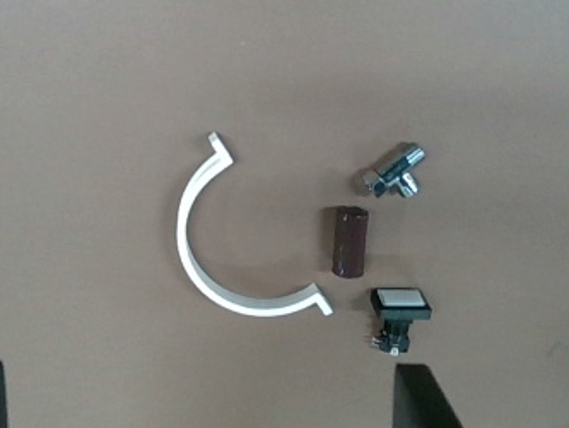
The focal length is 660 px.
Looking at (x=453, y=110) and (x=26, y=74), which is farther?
(x=453, y=110)

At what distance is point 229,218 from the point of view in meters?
0.61

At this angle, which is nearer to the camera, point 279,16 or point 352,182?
point 279,16

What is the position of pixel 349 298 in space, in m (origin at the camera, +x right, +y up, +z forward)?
(0.061, -0.080, 0.654)

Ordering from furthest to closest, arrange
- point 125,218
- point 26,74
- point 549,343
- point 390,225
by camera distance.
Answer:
point 549,343 → point 390,225 → point 125,218 → point 26,74

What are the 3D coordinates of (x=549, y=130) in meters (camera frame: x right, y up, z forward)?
(0.247, 0.078, 0.629)

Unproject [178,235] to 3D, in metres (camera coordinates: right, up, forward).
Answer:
(-0.095, -0.018, 0.592)

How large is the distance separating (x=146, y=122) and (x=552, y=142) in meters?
0.38

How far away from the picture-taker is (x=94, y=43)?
0.55 meters

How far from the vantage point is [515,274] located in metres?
0.67

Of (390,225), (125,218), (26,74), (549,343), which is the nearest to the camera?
(26,74)

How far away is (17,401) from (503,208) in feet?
1.64

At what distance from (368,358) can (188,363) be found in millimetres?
177

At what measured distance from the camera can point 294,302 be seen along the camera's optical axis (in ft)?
2.07

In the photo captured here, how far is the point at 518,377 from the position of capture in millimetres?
709

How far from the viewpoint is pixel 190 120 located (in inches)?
22.75

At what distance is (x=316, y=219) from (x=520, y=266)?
210mm

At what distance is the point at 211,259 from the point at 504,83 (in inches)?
12.38

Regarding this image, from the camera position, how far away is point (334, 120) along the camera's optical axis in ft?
1.96

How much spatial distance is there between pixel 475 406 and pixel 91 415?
0.39m

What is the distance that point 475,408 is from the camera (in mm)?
714

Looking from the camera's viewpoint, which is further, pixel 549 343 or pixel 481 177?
pixel 549 343

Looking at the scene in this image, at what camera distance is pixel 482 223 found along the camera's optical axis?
2.130 feet
